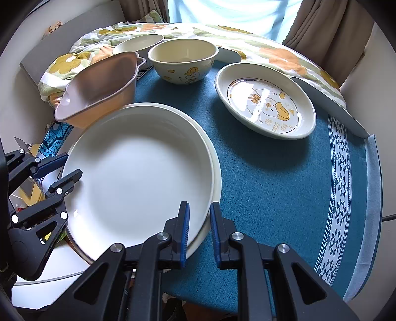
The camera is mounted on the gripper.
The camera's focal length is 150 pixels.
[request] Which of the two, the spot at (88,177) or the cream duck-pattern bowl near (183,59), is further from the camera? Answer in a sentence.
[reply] Comparing the cream duck-pattern bowl near (183,59) and the spot at (88,177), the more distant object is the cream duck-pattern bowl near (183,59).
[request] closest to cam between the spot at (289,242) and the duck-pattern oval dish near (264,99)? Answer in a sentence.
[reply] Checking the spot at (289,242) against the duck-pattern oval dish near (264,99), the one with less depth is the spot at (289,242).
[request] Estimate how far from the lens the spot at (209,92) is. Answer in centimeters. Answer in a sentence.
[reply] From the lens, the spot at (209,92) is about 20.9 centimeters away.
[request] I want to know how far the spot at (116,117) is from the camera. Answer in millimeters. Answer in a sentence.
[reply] The spot at (116,117) lies at roughly 162 millimeters from the camera.
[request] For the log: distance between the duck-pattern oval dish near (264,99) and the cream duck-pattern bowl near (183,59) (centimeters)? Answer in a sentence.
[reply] A string stretched from the duck-pattern oval dish near (264,99) to the cream duck-pattern bowl near (183,59) would measure 15.6 centimeters.
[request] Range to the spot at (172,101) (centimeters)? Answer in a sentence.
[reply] The camera is separated from the spot at (172,101) by 20.4 centimeters.
